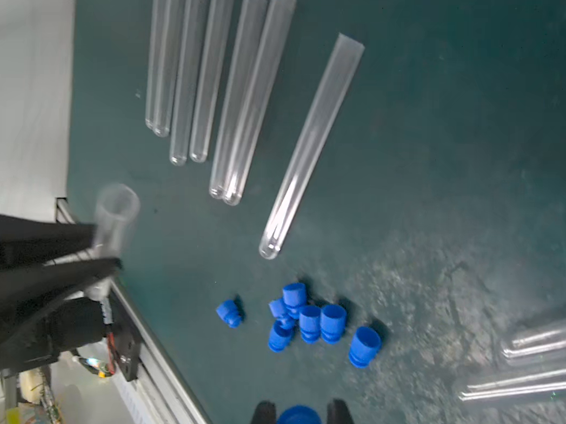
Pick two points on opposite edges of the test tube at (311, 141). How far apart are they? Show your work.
Real span ~ 15.5 cm
Endpoints: (266, 258), (352, 39)
Span in the image = sqrt((352 - 266)**2 + (258 - 39)**2) = 235 px
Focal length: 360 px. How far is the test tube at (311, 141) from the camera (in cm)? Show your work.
Depth = focal length * real span / span in the image = 360 * 15.5 / 235 = 23.7 cm
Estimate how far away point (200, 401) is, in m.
0.37
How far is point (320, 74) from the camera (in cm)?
24.3
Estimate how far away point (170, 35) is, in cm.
38.1
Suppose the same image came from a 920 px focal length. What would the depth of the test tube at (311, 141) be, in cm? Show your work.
Depth = focal length * real span / span in the image = 920 * 15.5 / 235 = 60.7 cm
